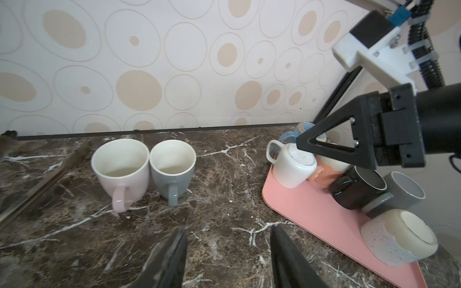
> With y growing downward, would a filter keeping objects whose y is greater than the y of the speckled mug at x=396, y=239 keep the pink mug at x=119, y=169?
No
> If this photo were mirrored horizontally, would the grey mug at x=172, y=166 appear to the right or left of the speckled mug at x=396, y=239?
Right
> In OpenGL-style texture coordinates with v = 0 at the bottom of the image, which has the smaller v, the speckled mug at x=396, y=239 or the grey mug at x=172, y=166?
The speckled mug
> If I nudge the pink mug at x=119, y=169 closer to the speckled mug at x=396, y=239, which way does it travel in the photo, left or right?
Right
